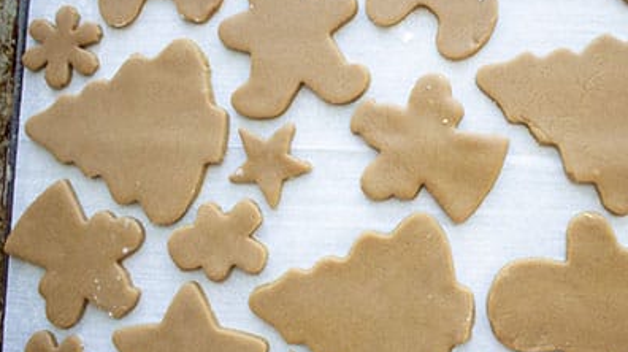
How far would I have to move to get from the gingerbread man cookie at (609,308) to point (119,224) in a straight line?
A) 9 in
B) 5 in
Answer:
A) 9 in
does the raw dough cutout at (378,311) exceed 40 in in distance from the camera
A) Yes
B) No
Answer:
B) No
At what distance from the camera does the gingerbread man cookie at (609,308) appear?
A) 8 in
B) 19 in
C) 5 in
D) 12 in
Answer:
B) 19 in
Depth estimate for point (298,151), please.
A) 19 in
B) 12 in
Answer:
A) 19 in
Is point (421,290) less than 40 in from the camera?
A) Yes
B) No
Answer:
A) Yes
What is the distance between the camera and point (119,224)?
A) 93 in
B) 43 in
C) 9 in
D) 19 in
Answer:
D) 19 in
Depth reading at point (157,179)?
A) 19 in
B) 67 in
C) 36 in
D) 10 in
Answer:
A) 19 in
